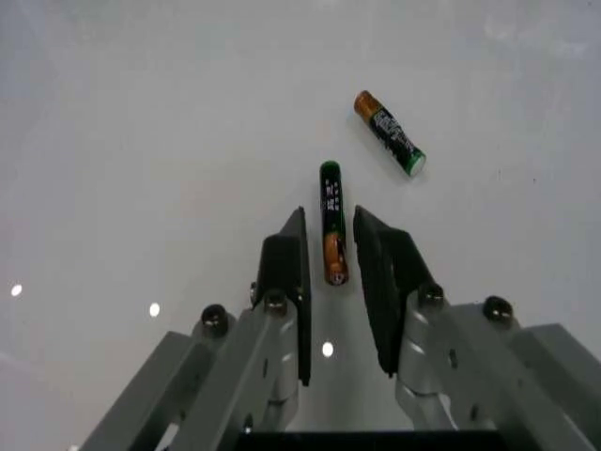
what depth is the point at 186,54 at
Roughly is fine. Roughly 0.20 metres.
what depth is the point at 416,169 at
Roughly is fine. Roughly 0.14 metres.
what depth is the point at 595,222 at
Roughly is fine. Roughly 0.12 metres.
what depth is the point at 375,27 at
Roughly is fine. Roughly 0.19 metres.
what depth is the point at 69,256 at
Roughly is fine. Roughly 0.14 metres.
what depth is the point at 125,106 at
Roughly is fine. Roughly 0.18 metres.
